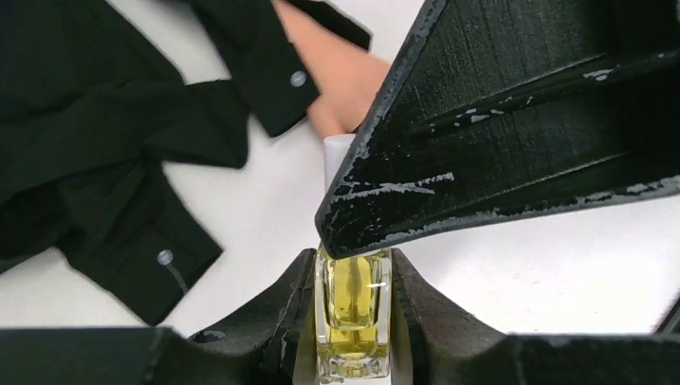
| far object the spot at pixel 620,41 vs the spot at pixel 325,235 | The spot at pixel 325,235. |
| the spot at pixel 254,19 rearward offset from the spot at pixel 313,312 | 0.249 m. |
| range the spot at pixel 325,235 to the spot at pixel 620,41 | 0.073 m. |
